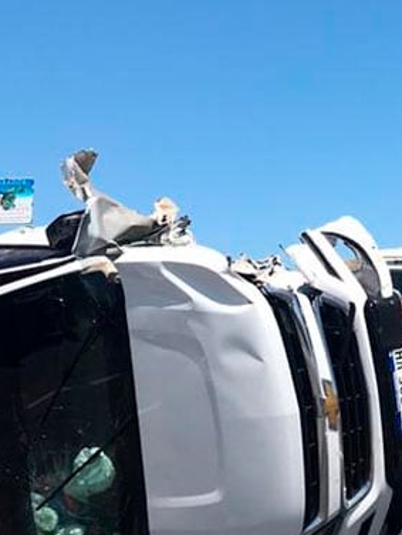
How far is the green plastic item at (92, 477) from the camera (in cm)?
514.1
